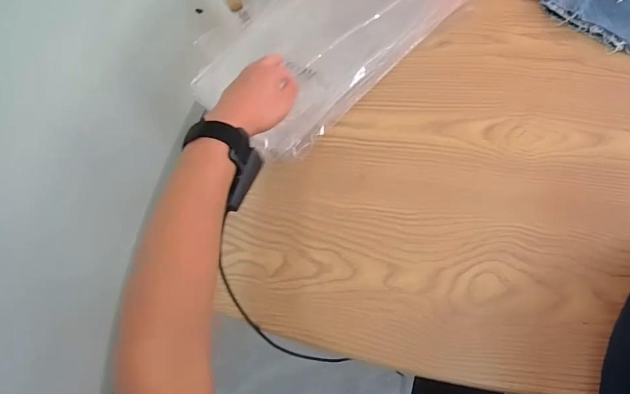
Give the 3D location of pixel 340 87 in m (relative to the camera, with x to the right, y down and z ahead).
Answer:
(0.030, -0.142, 0.524)

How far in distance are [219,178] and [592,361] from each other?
14.93 inches

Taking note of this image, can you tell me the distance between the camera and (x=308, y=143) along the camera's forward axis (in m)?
0.52

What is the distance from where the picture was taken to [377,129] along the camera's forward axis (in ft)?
1.61

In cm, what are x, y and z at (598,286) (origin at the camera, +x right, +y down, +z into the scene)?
(26.3, 8.8, 31.3)

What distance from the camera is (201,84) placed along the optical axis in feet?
2.21

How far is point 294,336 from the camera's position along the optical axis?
443 mm

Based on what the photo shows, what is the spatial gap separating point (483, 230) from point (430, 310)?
3.91 inches

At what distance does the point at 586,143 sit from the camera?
0.38m

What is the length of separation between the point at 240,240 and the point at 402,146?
235 millimetres

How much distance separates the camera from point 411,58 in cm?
51.7

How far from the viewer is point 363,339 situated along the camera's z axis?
16.00 inches

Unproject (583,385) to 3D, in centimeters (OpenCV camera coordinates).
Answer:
(23.5, 17.9, 28.8)

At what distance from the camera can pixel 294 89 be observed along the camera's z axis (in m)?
0.47

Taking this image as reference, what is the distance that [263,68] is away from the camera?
46.6cm

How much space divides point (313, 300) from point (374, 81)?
28.5 cm
